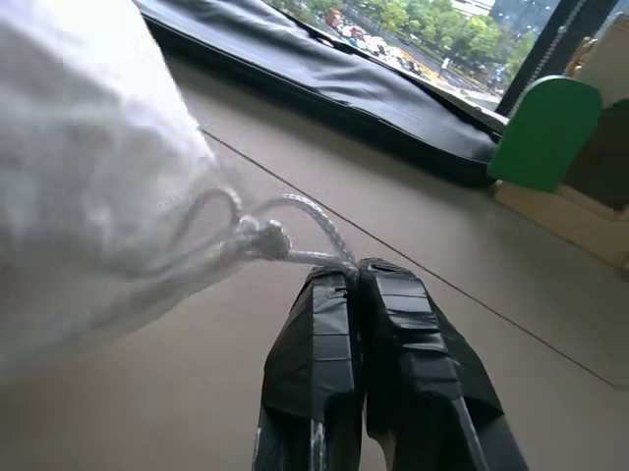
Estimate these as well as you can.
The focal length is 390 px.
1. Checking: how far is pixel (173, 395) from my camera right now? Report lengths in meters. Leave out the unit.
0.116
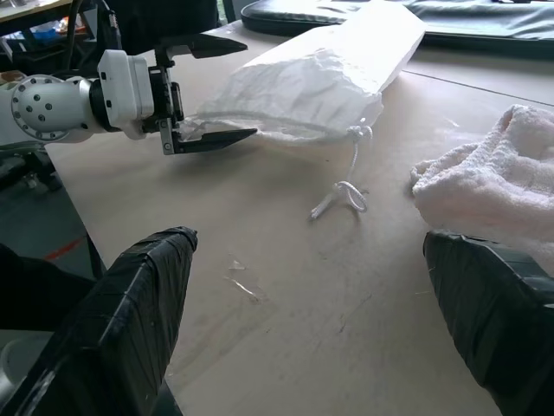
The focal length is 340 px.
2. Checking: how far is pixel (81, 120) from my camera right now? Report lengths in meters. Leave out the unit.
0.288
